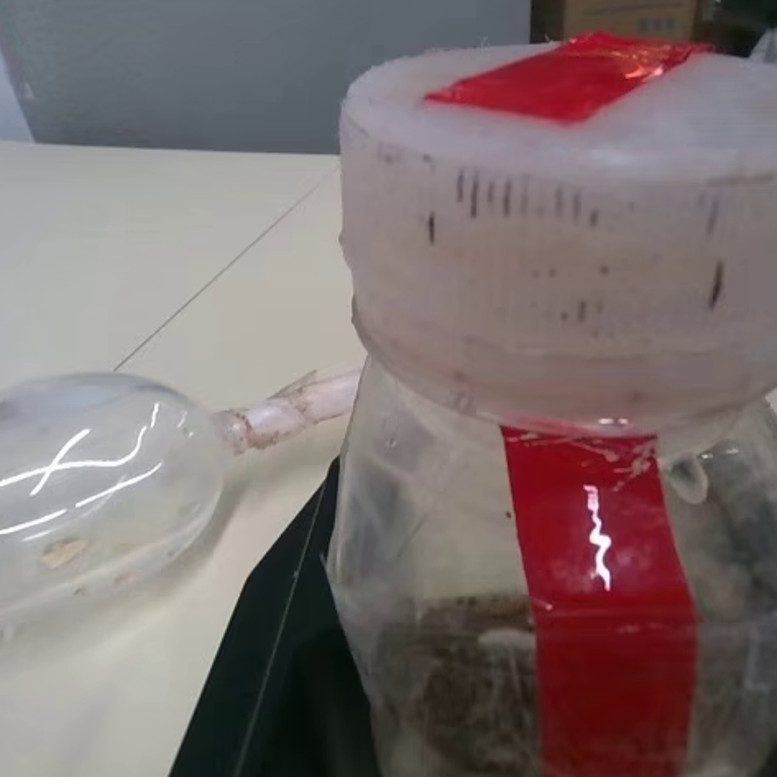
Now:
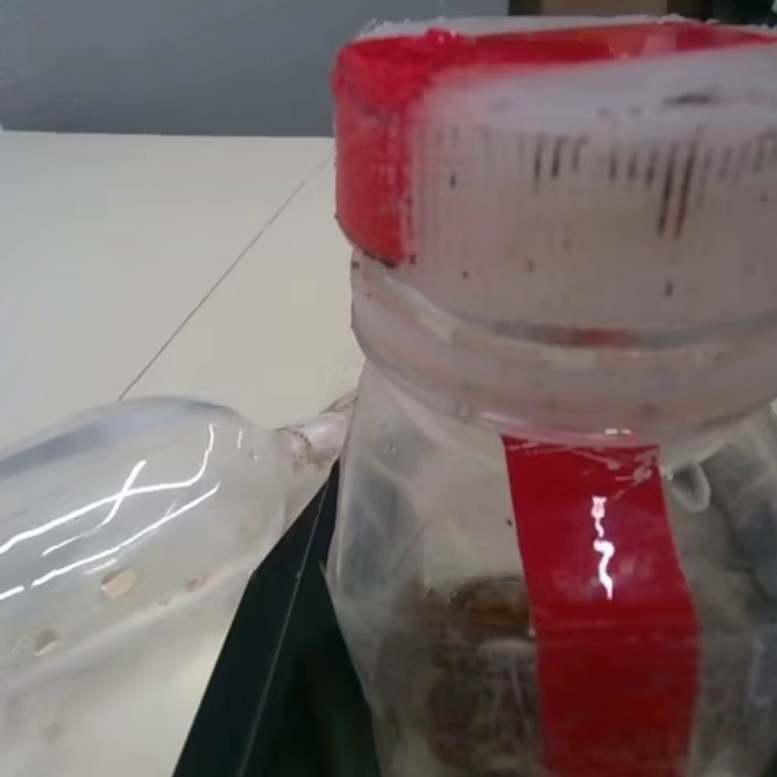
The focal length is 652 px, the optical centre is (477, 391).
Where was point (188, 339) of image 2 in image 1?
[176, 336]
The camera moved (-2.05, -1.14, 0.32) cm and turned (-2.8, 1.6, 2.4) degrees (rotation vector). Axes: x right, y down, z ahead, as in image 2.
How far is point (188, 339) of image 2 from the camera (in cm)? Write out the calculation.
Match in image 1: (176, 336)
Lens distortion: small
Corrected for the turn = (176, 336) rotated by (2.8, -1.6, -2.4) degrees = (149, 316)
Disparity in x = 149 - 188 = -39 px
Pixels from centre = 149 - 477 = -328 px
Depth = (focal length * move right - pixels from centre * move ahead) / disparity = (652 * (-2.05) - (-328) * 0.32) / (-39) = (-1336.6 - (-104.96)) / (-39) = -1231.64 / (-39) = 31.6 cm
